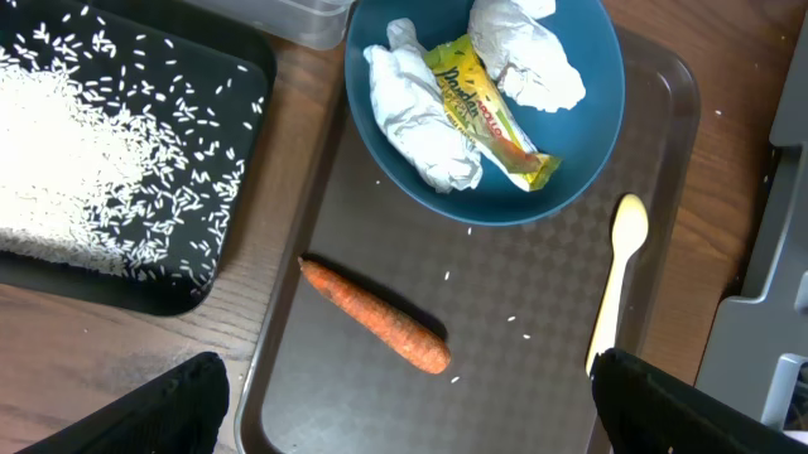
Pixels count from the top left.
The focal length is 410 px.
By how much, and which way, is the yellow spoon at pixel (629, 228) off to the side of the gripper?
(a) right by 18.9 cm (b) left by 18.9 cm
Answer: (a) right by 18.9 cm
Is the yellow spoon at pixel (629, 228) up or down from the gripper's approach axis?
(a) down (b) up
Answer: (a) down
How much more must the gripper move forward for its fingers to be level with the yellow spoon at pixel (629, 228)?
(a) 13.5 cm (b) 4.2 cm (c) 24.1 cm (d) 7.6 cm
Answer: (c) 24.1 cm
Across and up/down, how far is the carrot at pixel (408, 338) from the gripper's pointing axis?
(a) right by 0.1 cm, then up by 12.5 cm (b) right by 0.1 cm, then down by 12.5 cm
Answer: (b) right by 0.1 cm, then down by 12.5 cm
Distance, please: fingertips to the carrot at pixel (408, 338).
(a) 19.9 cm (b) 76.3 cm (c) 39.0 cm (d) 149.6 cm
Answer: (a) 19.9 cm
